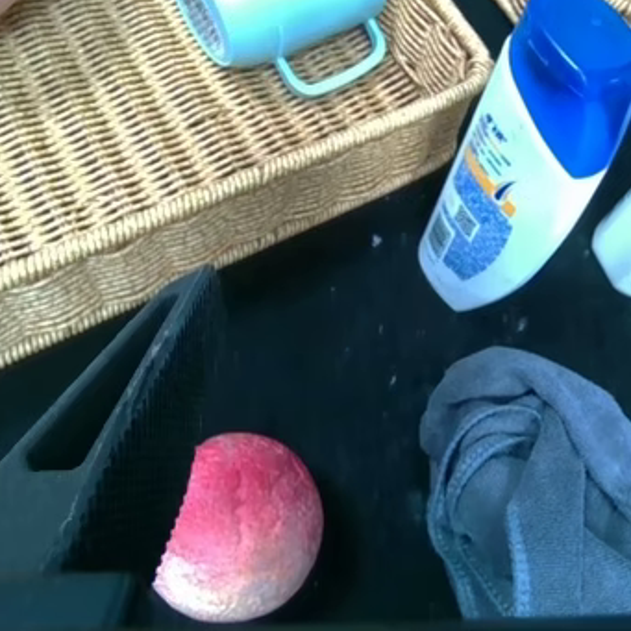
The blue-capped white bottle @ (557,100) is approximately 5.4 centimeters in width.
Depth-wise, of the blue-capped white bottle @ (557,100) and the grey cloth @ (563,498), the nearer is the blue-capped white bottle.
